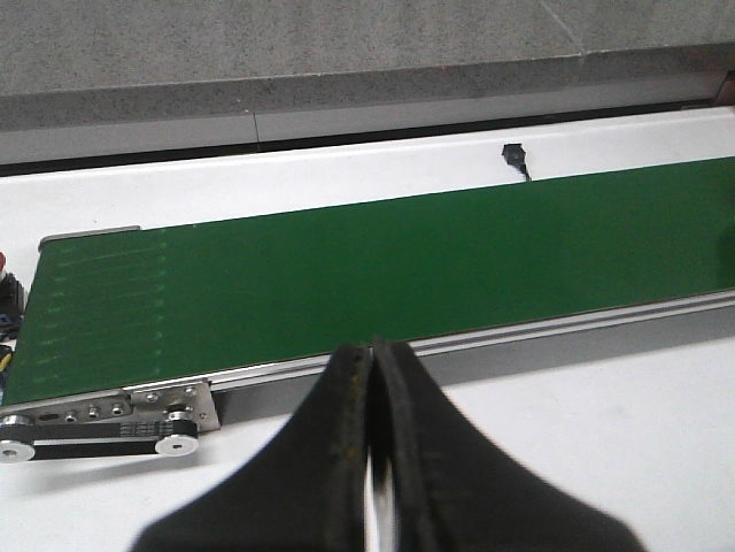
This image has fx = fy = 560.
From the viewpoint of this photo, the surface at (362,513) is 6.9 cm away.
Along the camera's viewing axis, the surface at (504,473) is 7.0 cm out.
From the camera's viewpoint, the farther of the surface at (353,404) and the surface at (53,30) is the surface at (53,30).
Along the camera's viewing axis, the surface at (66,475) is 39.5 cm out.
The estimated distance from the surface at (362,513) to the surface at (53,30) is 73.0 cm.
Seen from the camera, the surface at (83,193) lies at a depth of 59.5 cm.
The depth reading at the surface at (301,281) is 43.2 cm.
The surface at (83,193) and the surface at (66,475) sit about 30.7 cm from each other.
